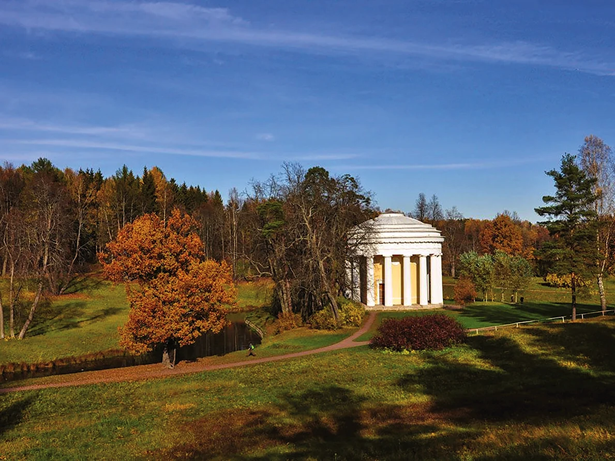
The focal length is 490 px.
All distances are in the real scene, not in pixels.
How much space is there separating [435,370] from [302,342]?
14091mm

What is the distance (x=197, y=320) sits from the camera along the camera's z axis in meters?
31.1

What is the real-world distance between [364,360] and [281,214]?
24268mm

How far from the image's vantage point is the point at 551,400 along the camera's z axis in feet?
65.5

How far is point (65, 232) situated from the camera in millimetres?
57892

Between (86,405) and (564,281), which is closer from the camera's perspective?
(86,405)

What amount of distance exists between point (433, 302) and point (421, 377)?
33.2 m

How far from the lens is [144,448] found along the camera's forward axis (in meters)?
16.2

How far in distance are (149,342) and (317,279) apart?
64.7ft

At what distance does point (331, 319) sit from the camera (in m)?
44.3

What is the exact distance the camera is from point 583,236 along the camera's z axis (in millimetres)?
38206

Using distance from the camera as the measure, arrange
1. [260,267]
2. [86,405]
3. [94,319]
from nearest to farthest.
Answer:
[86,405] < [94,319] < [260,267]

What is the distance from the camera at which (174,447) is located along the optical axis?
16064mm

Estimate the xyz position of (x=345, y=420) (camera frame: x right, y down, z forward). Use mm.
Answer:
(1451, 7222, 18545)

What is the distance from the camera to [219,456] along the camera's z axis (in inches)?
585

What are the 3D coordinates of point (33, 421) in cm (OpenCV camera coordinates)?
(-1131, 789, 2021)

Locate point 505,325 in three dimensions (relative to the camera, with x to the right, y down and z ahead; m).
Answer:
(16.29, 7.81, 40.24)

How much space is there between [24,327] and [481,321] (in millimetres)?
39124

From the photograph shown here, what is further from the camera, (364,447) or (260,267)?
(260,267)

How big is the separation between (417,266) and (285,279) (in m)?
16.8

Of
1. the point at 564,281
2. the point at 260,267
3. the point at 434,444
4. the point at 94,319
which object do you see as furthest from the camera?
the point at 260,267

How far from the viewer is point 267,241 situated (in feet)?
169

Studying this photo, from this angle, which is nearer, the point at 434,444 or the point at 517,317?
the point at 434,444
